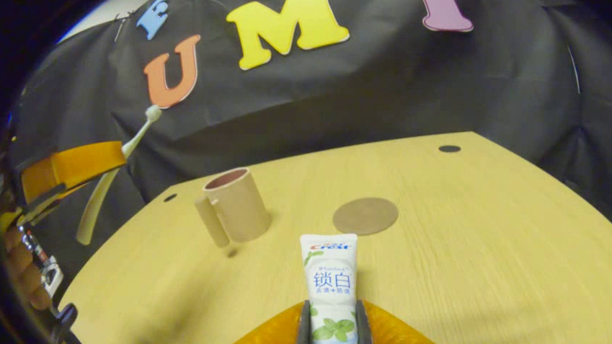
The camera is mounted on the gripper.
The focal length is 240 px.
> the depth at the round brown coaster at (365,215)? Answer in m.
0.302 m
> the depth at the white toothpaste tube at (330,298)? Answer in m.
0.118 m
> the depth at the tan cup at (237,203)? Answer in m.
0.292 m
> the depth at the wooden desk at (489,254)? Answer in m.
0.166 m
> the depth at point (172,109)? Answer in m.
0.760 m
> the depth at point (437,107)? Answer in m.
0.542 m
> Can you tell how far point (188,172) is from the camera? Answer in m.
0.818 m
